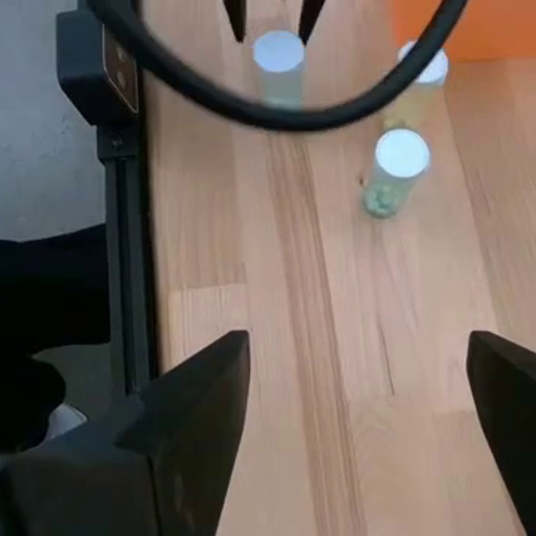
If a scanner read the photo column by column starting from the left, which would it reach first: the bottle located at 402,151 or the white cap located at 276,49?
a. the white cap b. the bottle
a. the white cap
After a horizontal flip of the picture, which one should I tell a viewer is the rightmost, the bottle located at 402,151 or the white cap located at 276,49?
a. the white cap b. the bottle
a. the white cap
